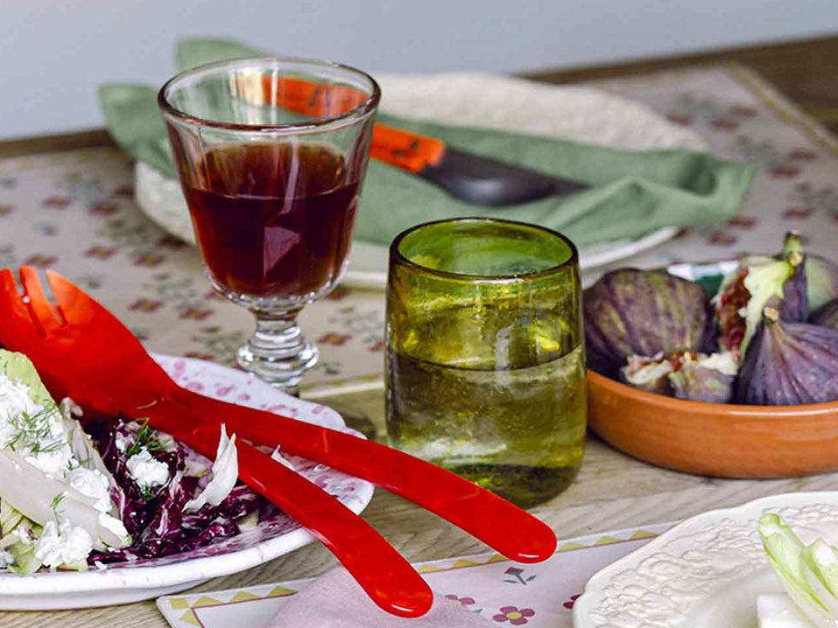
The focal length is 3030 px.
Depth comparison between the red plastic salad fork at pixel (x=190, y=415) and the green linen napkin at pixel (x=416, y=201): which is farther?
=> The green linen napkin
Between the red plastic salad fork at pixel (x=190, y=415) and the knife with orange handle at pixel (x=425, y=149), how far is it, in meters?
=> 0.35 m
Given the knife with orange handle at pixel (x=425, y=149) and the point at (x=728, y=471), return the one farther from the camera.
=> The knife with orange handle at pixel (x=425, y=149)
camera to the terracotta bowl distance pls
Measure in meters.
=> 1.18 m
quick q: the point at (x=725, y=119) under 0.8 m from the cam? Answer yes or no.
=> No
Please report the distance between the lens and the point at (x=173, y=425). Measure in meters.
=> 1.16 m
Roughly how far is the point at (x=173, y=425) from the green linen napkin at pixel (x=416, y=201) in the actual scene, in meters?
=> 0.32 m
